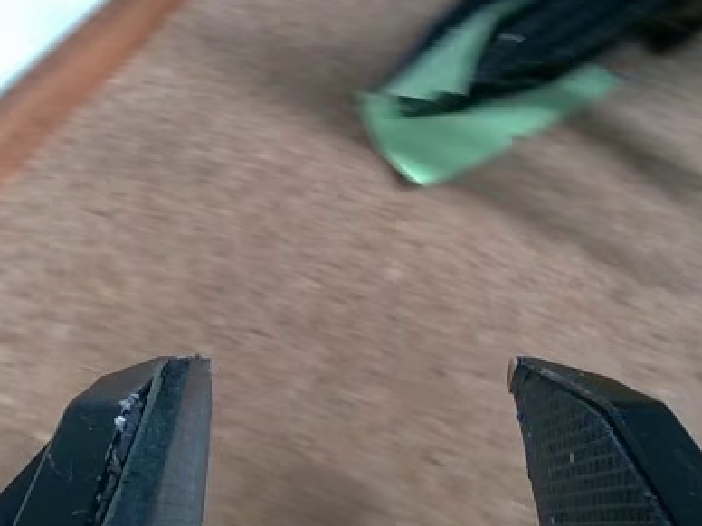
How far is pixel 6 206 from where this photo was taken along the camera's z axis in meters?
0.166

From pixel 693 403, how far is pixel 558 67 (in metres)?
0.088

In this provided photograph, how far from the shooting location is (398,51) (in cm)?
21.3

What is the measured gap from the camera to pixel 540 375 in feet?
0.332

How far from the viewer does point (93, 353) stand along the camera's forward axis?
0.144 m

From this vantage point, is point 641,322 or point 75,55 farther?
point 75,55

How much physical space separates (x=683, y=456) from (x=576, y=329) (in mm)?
89

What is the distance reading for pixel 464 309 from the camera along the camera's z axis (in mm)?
161

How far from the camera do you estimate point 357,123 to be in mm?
194

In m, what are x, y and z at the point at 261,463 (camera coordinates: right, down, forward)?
(-0.017, 0.039, 0.134)

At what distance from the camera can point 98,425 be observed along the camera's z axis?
70mm

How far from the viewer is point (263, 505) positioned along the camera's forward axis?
5.07 inches

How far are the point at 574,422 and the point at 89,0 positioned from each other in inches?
8.01

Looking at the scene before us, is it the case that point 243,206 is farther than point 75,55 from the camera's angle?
No

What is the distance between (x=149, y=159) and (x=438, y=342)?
0.086m

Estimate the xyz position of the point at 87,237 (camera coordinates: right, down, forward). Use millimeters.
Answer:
(-62, -6, 163)

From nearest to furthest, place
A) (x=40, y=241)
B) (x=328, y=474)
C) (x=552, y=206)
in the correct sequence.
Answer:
(x=328, y=474), (x=40, y=241), (x=552, y=206)

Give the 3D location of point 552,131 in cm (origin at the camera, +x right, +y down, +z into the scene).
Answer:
(5.3, -3.5, 19.9)

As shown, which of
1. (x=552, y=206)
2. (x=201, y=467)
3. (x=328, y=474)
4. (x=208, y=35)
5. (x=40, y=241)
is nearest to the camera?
(x=201, y=467)

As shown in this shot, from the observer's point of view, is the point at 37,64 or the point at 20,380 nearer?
the point at 20,380

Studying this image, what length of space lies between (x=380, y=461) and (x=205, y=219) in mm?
72

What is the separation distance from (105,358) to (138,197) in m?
0.045

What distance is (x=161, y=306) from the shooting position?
15.3 centimetres
